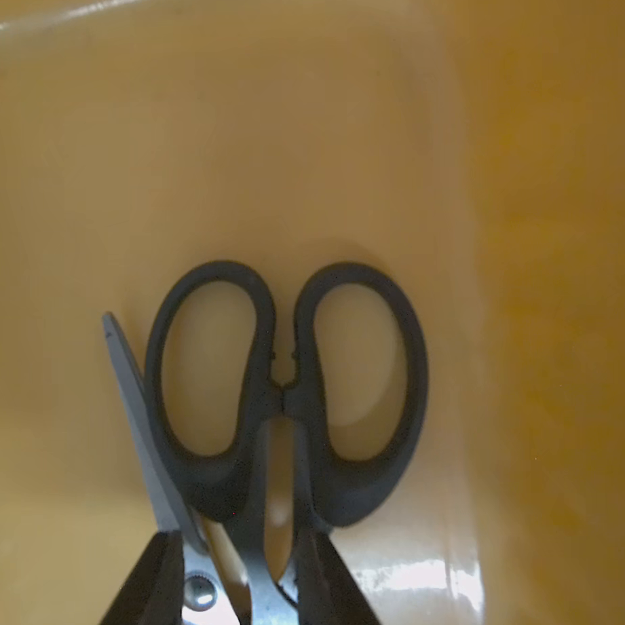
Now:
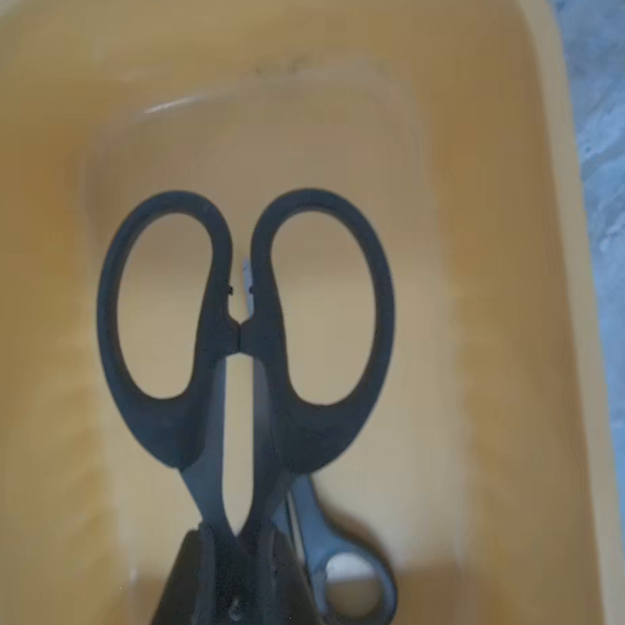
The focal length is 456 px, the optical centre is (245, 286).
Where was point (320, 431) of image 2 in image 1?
moved
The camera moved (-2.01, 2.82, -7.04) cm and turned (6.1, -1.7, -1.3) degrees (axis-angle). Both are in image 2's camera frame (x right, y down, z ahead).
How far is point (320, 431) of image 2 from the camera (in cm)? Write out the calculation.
Match in image 1: it moved, so can't triangulate
Depth: about 8.8 cm
